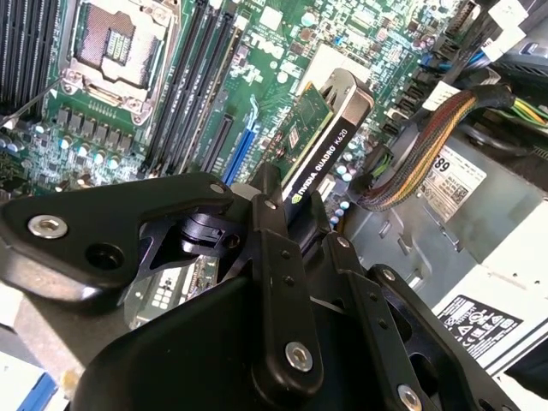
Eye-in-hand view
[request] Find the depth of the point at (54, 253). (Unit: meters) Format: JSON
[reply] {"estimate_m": 0.060}
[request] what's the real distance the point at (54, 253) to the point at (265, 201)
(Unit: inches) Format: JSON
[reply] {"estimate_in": 2.8}
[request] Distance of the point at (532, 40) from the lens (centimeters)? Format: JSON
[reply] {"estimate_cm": 20.2}
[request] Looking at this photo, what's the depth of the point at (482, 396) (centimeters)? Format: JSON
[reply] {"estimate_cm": 7.9}
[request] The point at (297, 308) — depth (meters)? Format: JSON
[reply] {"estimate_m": 0.075}
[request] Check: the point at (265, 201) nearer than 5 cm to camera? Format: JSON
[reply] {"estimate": false}
